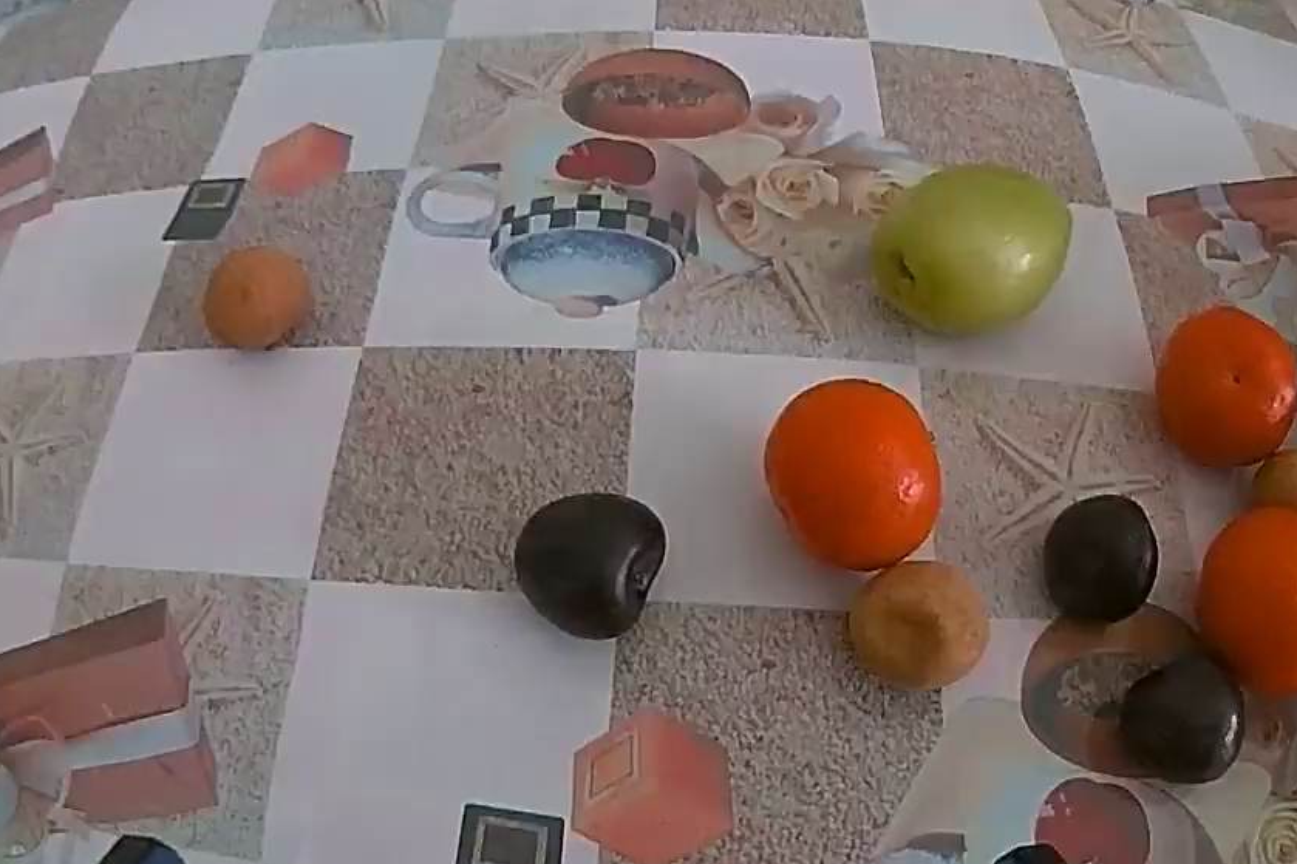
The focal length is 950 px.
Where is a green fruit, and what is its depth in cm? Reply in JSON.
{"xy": [966, 249], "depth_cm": 18.5}
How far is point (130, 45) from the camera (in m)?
0.284
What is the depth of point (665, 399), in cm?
21.2
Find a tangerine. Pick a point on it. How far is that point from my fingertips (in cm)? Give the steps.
Where the fingertips would meet: at (574, 813), depth ≈ 13.1 cm
Tangerine: at (847, 452), depth ≈ 16.8 cm
Ahead = object depth − fingertip depth = 16.8 − 13.1 = 3.7 cm
Right of the fingertips ≈ 5.0 cm
Down from the fingertips ≈ -5.6 cm
Distance = √(ahead² + right² + down²) = √(3.7² + 5.0² + (-5.6)²) = 8.4 cm
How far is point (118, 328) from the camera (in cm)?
23.6
